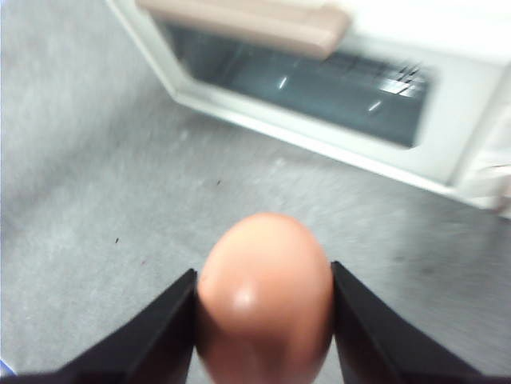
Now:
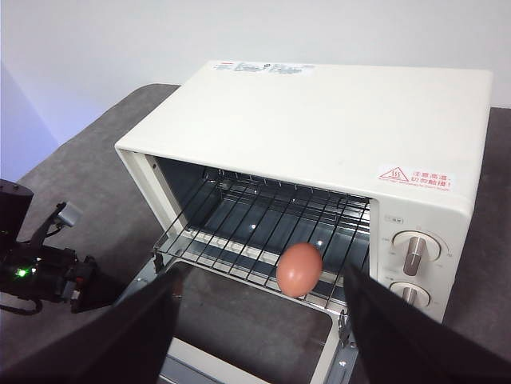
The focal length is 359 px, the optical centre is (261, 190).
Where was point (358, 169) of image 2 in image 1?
out of view
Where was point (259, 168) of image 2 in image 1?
out of view
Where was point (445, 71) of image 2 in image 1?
out of view
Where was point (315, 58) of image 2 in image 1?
out of view
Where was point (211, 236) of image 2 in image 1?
[225, 95]
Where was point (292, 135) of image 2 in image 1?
out of view
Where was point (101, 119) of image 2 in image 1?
out of view
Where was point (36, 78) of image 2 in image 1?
out of view
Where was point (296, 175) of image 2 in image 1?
out of view
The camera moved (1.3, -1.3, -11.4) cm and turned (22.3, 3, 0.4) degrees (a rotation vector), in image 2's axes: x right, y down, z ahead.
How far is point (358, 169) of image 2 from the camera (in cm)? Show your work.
Same point in image 1: out of view, so can't triangulate
Depth by eye: about 29.9 cm
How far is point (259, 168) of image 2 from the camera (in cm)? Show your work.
Same point in image 1: out of view, so can't triangulate
Depth by eye: about 32.5 cm
